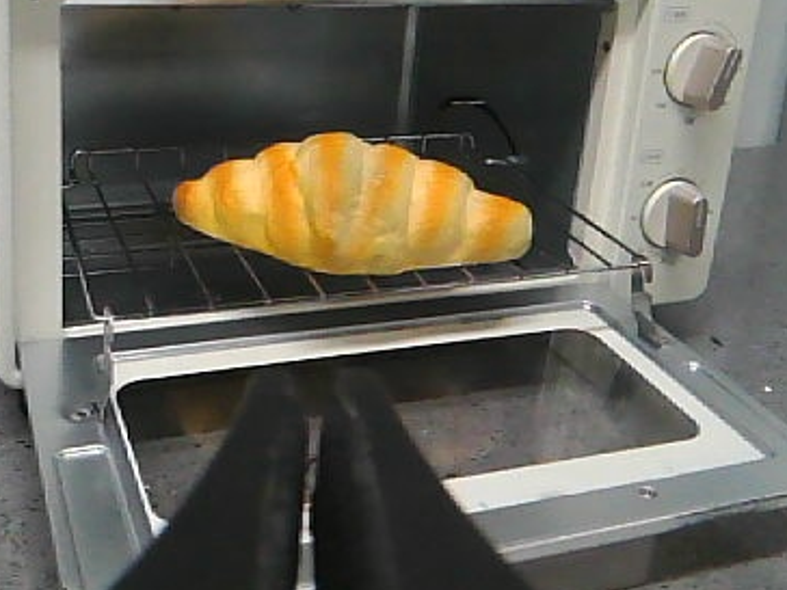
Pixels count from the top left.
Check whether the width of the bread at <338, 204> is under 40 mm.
No
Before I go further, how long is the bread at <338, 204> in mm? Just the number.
142
